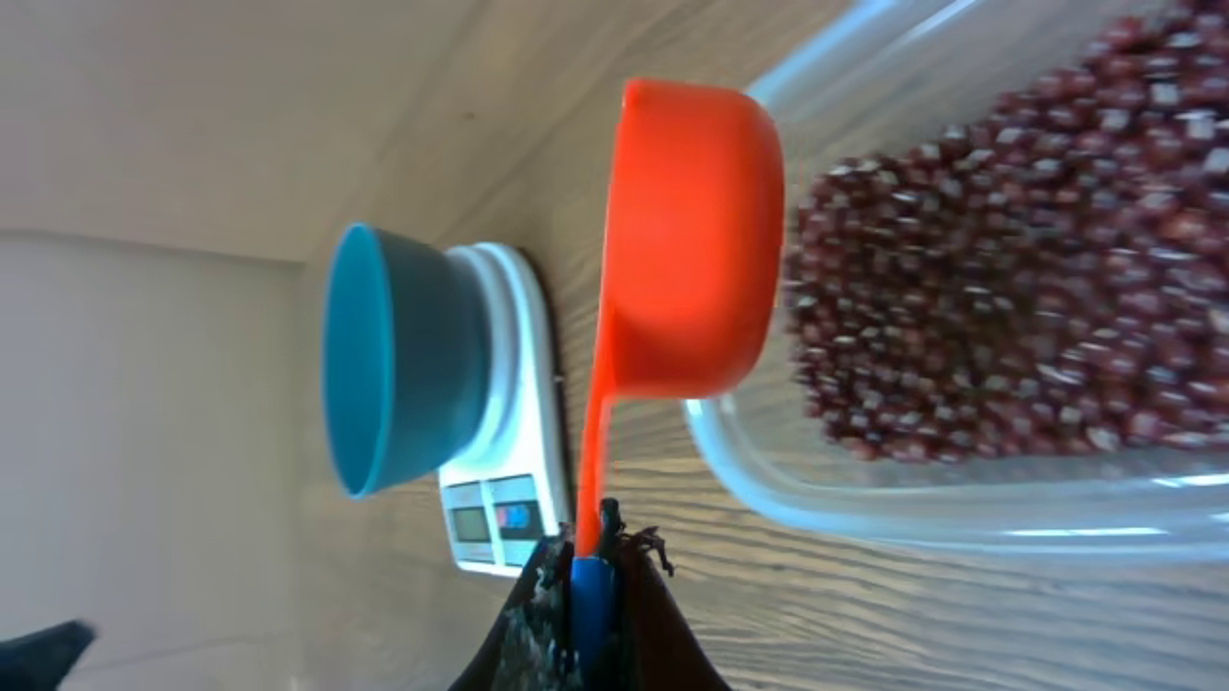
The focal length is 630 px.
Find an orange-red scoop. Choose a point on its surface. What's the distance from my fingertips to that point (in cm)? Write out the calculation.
Where the fingertips would meet: at (608, 571), depth ~ 9.5 cm
Orange-red scoop: at (698, 183), depth ~ 10.2 cm
Forward = object depth - fingertip depth = 10.2 - 9.5 = 0.7 cm
Right of the fingertips ~ 1.5 cm
Down from the fingertips ~ -6.1 cm
Straight-line distance = sqrt(forward**2 + right**2 + down**2) = sqrt(0.7**2 + 1.5**2 + (-6.1)**2) = 6.3 cm
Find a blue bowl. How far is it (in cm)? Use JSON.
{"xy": [404, 377], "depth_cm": 31.7}
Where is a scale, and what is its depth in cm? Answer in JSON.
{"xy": [506, 492], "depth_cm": 38.7}
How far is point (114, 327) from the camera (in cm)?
87.4
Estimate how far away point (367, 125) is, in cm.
66.2
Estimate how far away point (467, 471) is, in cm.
42.9
